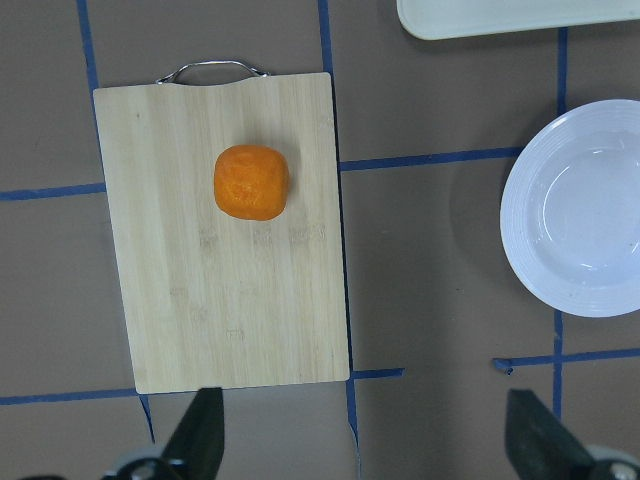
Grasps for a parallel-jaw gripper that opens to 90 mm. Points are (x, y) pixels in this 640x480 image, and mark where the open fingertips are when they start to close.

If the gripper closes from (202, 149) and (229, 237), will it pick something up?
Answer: No

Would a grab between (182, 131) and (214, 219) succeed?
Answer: No

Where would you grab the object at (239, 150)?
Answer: [[206, 181], [298, 184]]

